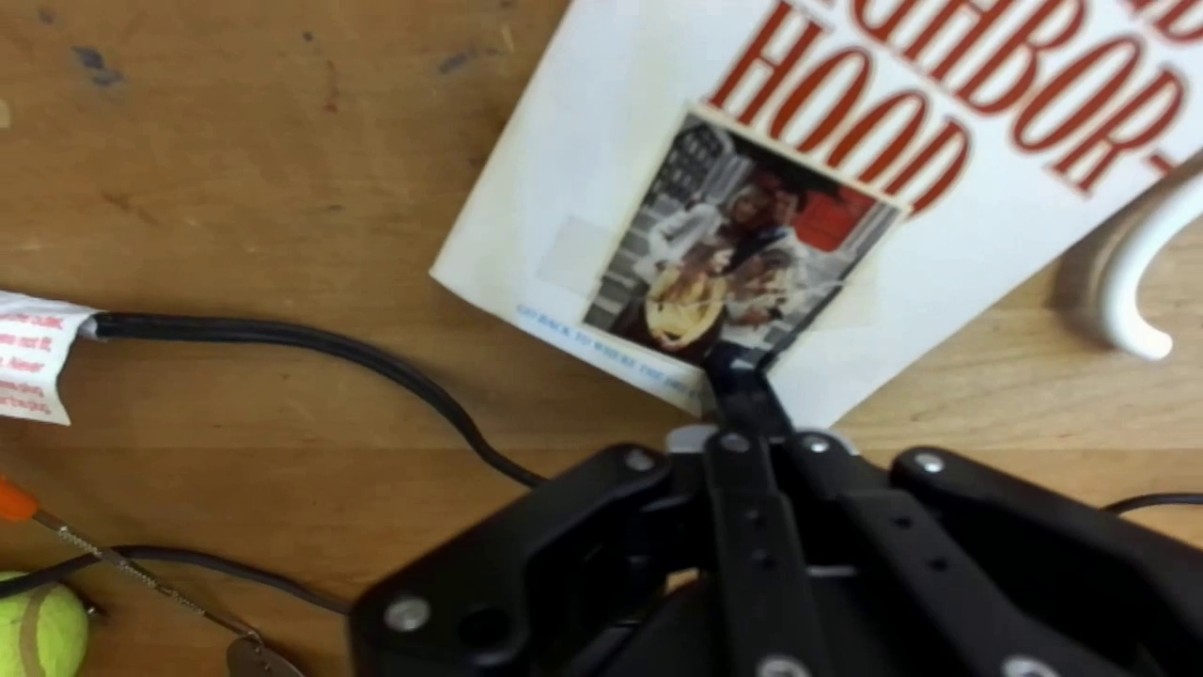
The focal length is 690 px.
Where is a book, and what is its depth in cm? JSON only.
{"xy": [787, 175], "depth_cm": 14.4}
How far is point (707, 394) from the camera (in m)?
0.160
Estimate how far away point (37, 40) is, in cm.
14.9
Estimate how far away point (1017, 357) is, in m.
0.176
